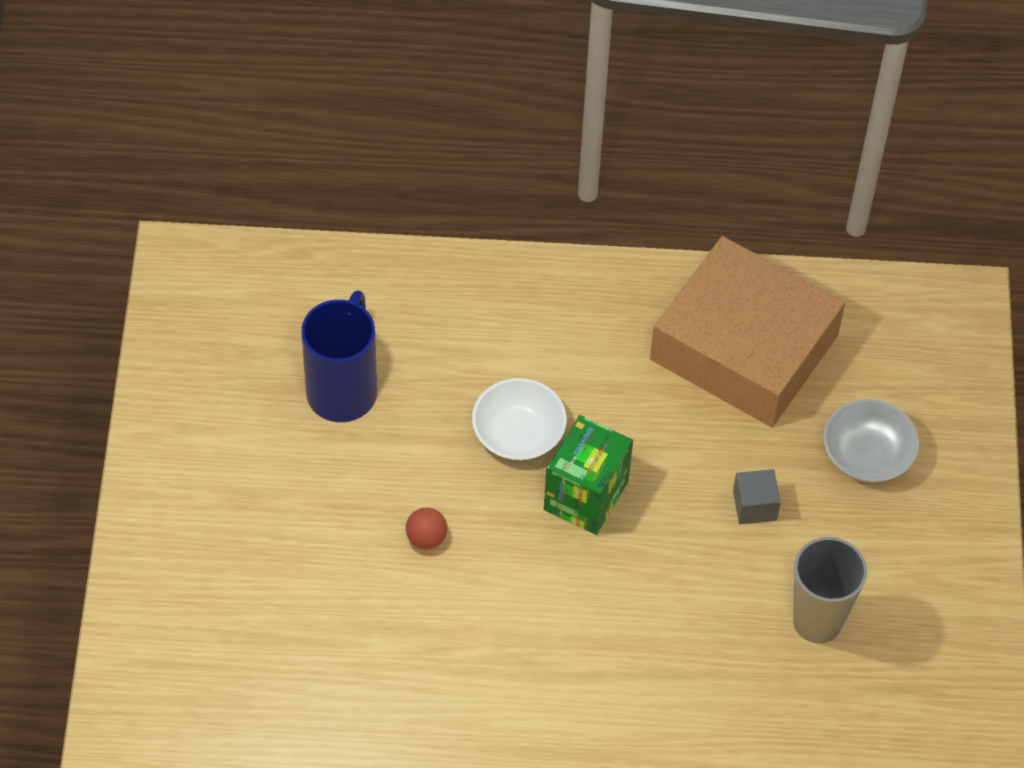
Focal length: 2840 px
<question>Quick check: the ball at x=426, y=528 wider than 0.08ft? Reply YES or NO.</question>
<answer>YES</answer>
<question>Measure the width of the bowl at x=871, y=440 from the image. (Unit: feet)</question>
<answer>approx. 0.3ft</answer>
<question>Please check if the cube at x=756, y=496's width goes beyond 0.3ft. Reply YES or NO.</question>
<answer>NO</answer>
